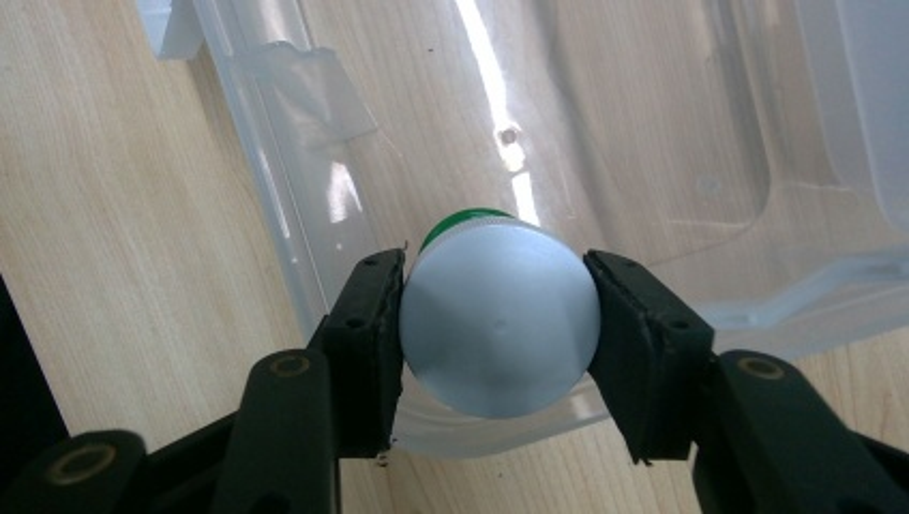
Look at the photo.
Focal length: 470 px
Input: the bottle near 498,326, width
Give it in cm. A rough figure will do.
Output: The width of the bottle near 498,326 is 4 cm.
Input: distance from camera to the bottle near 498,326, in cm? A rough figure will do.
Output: The bottle near 498,326 appears at a camera distance of 9 cm.
